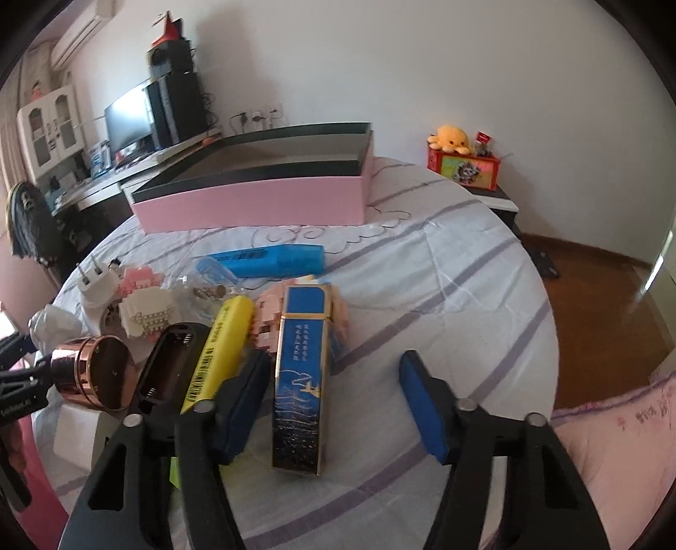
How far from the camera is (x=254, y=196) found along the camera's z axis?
218 mm

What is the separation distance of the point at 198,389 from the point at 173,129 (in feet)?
4.222

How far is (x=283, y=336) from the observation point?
0.333ft

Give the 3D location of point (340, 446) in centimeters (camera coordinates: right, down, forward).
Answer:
(0.3, 6.6, 9.6)

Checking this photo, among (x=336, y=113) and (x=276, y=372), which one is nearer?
(x=276, y=372)

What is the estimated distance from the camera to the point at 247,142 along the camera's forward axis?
39.2 centimetres

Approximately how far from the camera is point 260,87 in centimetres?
98.5

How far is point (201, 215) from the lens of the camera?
0.789 ft

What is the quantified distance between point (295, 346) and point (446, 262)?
0.424ft

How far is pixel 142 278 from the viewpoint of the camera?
0.148 m

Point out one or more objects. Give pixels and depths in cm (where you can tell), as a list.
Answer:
- white block [80, 436]
- pink storage box [254, 199]: 22.0 cm
- yellow highlighter [220, 347]: 11.2 cm
- blue highlighter [271, 258]: 17.5 cm

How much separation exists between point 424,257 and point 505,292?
0.064m

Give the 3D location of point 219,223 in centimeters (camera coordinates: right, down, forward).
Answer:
(-11.6, -6.8, 24.4)

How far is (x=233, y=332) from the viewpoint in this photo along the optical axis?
4.65 inches

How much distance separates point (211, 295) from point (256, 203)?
106 mm

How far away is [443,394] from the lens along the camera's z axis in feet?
0.263

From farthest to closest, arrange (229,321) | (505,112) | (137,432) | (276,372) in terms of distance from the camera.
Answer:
(505,112), (229,321), (276,372), (137,432)

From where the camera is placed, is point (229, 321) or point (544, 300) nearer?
point (229, 321)
